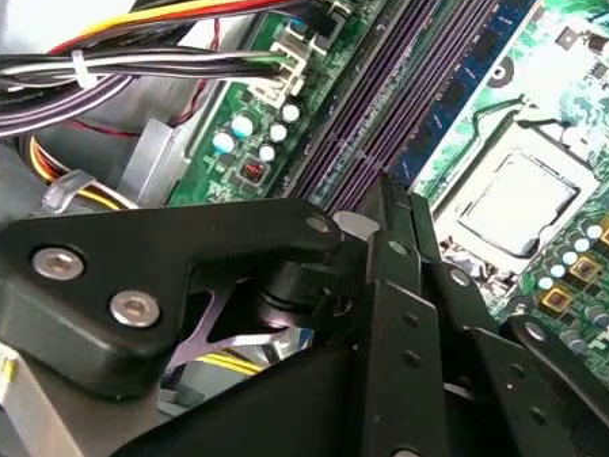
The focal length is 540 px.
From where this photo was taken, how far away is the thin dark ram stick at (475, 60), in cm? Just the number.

18.2

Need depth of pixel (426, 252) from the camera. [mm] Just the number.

133

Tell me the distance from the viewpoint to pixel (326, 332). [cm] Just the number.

11.1

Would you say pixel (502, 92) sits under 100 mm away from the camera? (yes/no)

No.

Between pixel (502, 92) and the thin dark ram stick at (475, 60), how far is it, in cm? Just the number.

2.2

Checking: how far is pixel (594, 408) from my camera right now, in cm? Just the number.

9.6

